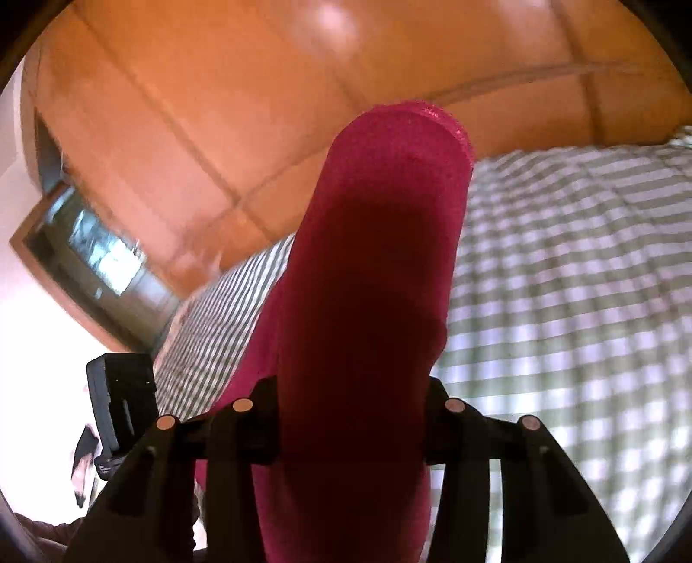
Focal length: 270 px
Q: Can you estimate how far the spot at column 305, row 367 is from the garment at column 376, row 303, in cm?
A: 3.1 cm.
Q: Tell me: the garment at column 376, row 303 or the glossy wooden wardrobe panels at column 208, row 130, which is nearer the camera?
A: The garment.
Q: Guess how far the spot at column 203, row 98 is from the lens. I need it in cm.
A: 38.7 cm.
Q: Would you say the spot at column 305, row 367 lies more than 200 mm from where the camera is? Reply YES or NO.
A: NO.
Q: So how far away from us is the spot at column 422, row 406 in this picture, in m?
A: 0.084 m.
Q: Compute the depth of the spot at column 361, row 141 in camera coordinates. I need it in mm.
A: 102 mm.
